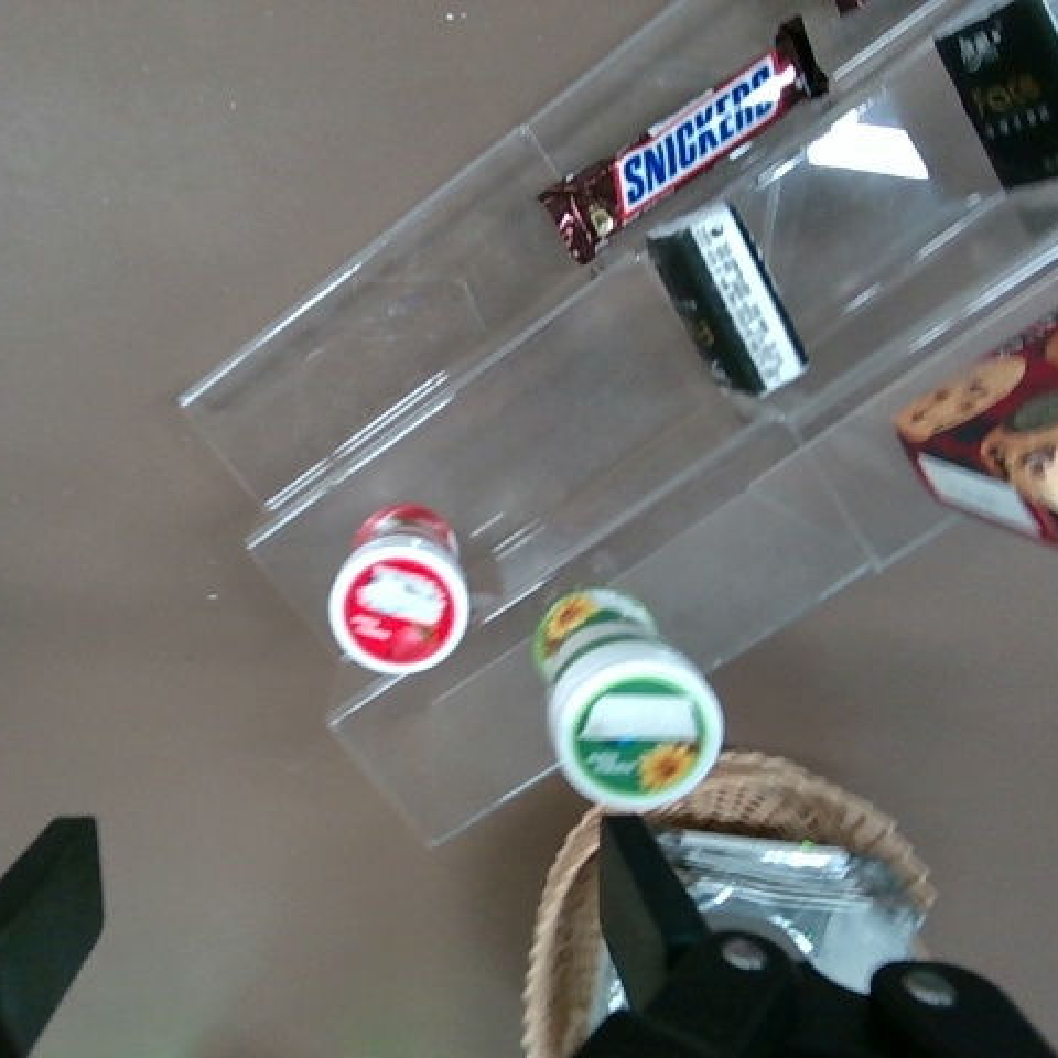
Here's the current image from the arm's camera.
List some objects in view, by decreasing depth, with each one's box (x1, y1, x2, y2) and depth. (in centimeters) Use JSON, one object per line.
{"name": "brown wicker basket", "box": [522, 752, 935, 1058], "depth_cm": 49.9}
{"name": "clear plastic container", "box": [181, 0, 959, 509], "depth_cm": 48.0}
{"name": "silver plastic packet", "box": [593, 831, 924, 1023], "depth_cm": 47.8}
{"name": "Snickers candy bar", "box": [540, 18, 827, 262], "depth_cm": 41.8}
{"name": "red and white bottle", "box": [328, 505, 469, 674], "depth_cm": 33.6}
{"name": "Snickers candy bar", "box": [648, 203, 807, 397], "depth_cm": 32.9}
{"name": "white sunflower-label bottle", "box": [533, 589, 723, 811], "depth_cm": 27.8}

